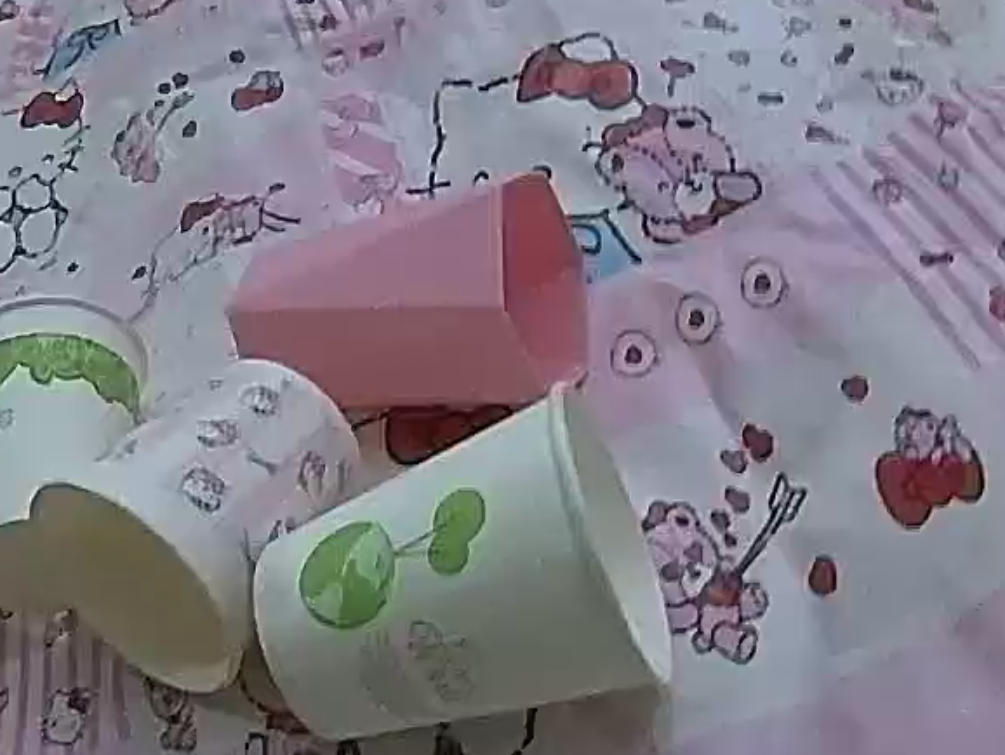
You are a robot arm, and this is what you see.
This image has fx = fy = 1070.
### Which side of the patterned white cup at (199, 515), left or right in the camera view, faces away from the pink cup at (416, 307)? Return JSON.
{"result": "left"}

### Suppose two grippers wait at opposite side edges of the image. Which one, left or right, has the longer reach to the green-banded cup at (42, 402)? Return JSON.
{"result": "right"}

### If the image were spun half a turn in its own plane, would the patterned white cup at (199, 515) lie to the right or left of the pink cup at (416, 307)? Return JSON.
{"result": "right"}

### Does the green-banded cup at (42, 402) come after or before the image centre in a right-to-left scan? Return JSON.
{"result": "after"}

